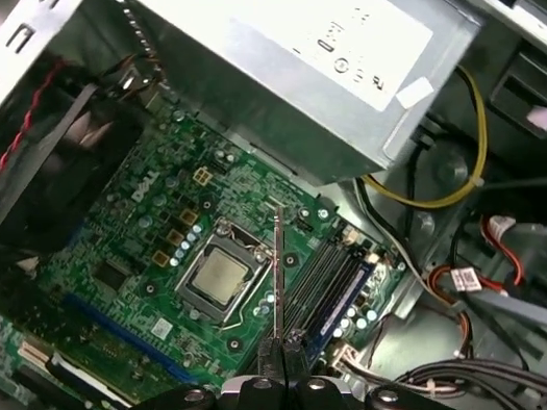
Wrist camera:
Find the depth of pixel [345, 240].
30.6 centimetres
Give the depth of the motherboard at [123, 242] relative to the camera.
30.3 centimetres
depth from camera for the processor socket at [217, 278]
30.3 centimetres
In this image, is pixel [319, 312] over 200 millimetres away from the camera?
yes
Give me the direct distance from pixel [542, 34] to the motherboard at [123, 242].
27.7 centimetres
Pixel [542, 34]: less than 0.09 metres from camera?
no
